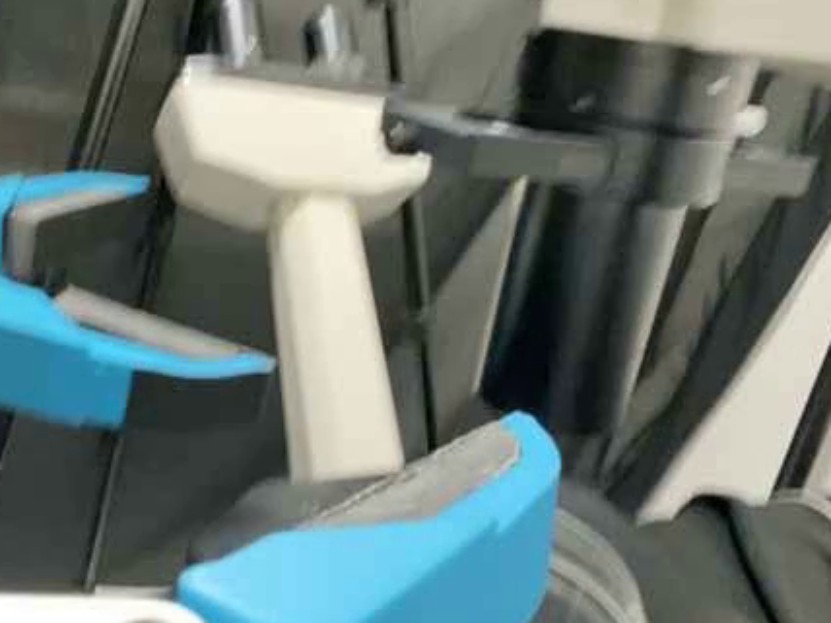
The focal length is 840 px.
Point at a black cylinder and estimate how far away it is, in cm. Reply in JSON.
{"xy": [593, 251], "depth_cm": 22.6}
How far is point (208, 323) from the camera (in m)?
0.964
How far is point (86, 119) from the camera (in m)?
0.547
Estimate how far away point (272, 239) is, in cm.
41.9
